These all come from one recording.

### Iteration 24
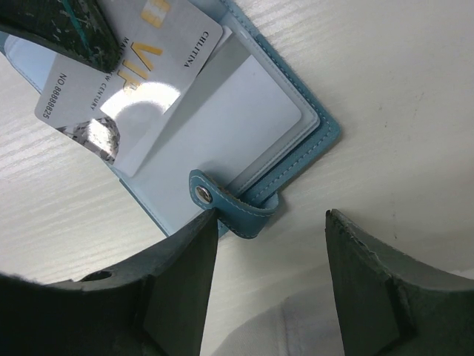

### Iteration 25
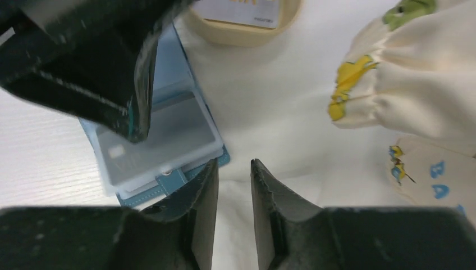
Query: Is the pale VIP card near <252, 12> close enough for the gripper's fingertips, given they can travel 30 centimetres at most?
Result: Yep
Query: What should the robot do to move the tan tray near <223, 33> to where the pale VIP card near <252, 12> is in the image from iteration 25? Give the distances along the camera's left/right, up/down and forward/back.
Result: Right by 2.5 centimetres, up by 3.3 centimetres and forward by 3.2 centimetres
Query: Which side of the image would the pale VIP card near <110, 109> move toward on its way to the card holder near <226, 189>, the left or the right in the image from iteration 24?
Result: Right
